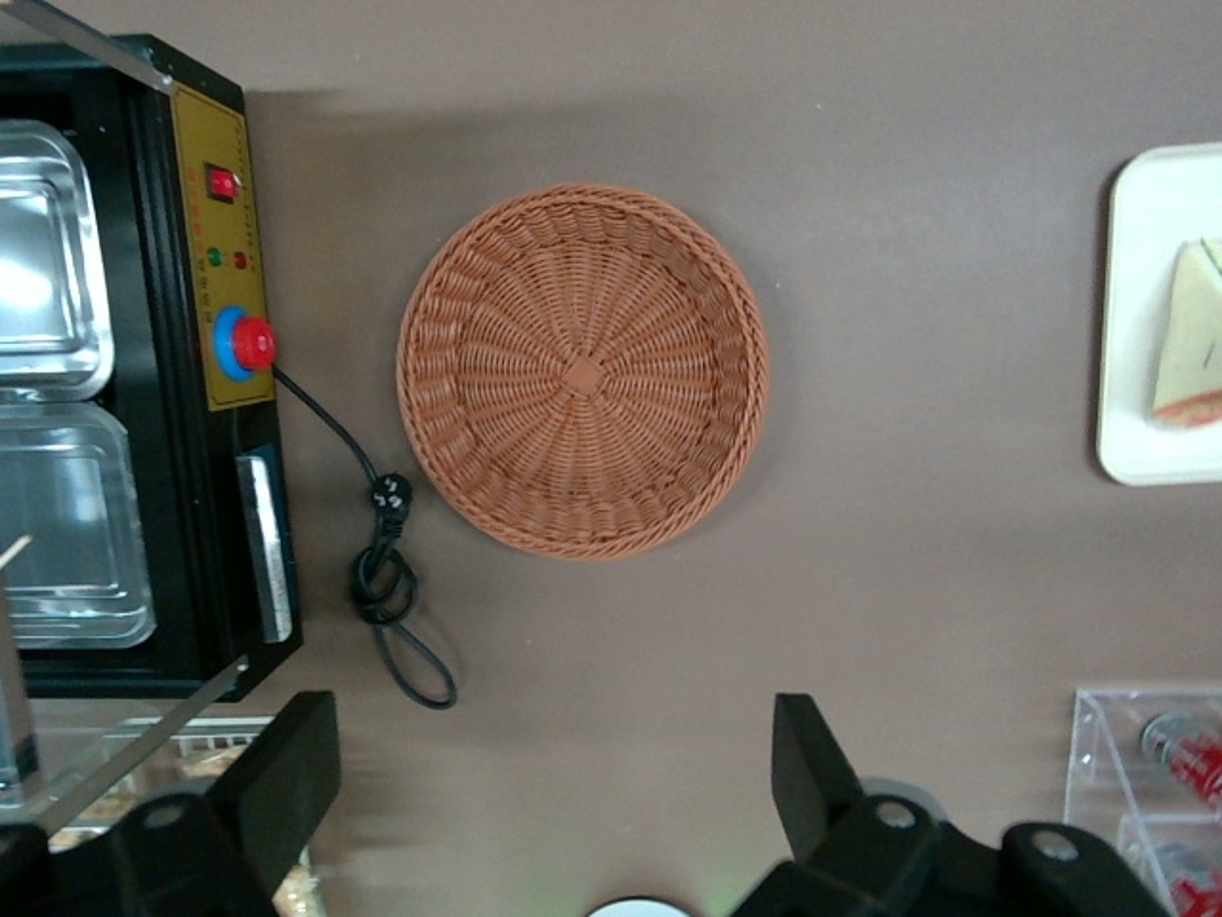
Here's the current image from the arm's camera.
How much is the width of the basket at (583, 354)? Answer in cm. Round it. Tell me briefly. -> 29cm wide.
